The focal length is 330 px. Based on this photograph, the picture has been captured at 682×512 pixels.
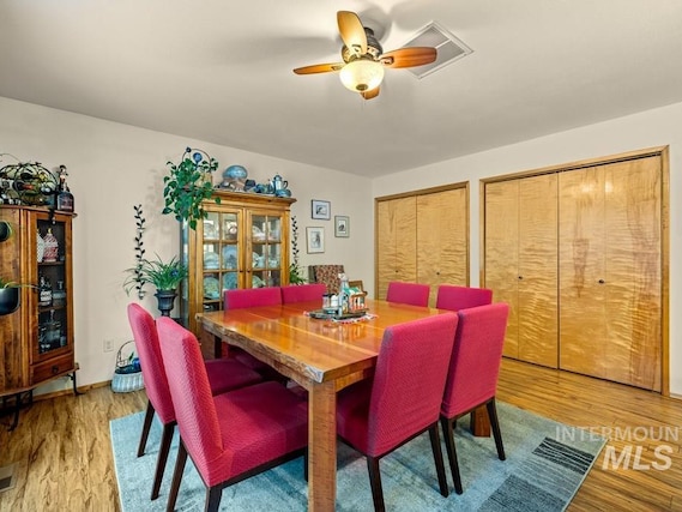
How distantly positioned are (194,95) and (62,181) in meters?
1.22

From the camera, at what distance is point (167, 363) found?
1365mm

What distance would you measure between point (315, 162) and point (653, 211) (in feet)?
11.6

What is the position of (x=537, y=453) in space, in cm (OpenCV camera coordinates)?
(115, 116, 195)

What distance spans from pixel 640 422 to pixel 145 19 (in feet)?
13.0

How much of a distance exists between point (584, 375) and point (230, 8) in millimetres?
4020

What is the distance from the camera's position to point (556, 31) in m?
1.79

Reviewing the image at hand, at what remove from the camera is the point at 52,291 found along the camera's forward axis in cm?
261

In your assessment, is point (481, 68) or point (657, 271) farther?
point (657, 271)

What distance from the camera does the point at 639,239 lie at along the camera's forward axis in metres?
2.88

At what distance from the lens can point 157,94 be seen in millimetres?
2518

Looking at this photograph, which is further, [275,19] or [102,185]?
[102,185]

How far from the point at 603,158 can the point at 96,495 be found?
14.3ft

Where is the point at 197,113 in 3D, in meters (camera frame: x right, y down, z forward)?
(-1.22, -1.21, 2.86)

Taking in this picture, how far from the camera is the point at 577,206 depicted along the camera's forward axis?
10.6 feet

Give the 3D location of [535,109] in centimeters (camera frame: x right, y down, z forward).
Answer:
(162, -122, 277)

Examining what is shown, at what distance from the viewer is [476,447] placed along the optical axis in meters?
2.02

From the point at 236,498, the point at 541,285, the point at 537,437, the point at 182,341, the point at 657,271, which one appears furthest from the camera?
the point at 541,285

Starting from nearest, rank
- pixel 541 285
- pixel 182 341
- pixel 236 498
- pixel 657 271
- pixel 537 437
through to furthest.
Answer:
pixel 182 341 < pixel 236 498 < pixel 537 437 < pixel 657 271 < pixel 541 285

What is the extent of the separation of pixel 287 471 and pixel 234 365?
68 cm

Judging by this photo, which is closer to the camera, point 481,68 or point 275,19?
point 275,19

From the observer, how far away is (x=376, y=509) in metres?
1.36

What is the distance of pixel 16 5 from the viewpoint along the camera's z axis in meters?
1.65
